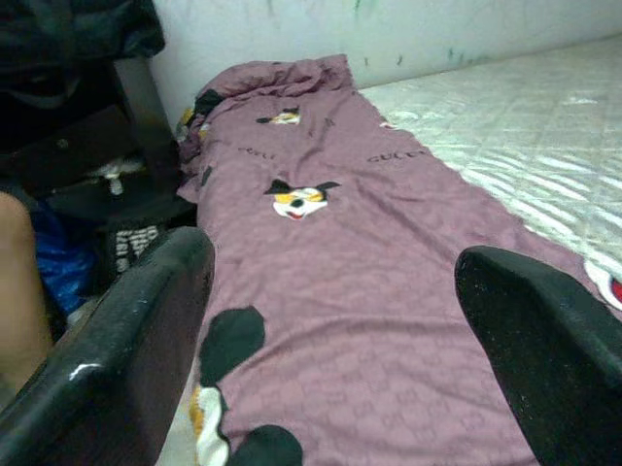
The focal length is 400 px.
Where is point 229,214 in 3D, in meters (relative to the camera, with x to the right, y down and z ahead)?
(-0.141, -0.030, 0.673)

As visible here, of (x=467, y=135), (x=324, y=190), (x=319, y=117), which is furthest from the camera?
(x=319, y=117)

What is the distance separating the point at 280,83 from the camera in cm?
122.8

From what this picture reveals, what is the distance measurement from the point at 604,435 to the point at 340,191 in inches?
24.23

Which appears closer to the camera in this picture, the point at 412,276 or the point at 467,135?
the point at 412,276

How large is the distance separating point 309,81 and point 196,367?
1.002 metres

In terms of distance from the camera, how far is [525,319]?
0.241 ft

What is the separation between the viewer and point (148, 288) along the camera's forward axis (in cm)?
6.7

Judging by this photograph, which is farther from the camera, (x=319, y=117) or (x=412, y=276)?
(x=319, y=117)

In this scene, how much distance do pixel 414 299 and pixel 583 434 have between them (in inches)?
14.22

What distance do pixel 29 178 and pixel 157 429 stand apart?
1.069 m

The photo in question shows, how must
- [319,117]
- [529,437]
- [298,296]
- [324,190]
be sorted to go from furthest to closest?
[319,117] → [324,190] → [298,296] → [529,437]

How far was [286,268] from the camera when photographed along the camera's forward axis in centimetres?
50.2

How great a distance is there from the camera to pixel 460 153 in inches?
30.20

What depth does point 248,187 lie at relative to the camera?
2.421 ft

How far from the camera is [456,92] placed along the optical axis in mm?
1137

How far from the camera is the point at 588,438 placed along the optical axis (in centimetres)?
6.0

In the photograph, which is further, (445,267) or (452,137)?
(452,137)

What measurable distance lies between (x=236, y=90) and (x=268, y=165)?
527mm

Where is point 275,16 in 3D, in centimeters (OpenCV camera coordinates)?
(-11.5, -66.9, 122.2)

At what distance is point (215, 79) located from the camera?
122.8cm

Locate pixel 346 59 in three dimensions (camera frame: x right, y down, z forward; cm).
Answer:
(10.6, -53.7, 123.2)

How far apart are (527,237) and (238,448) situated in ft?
1.249
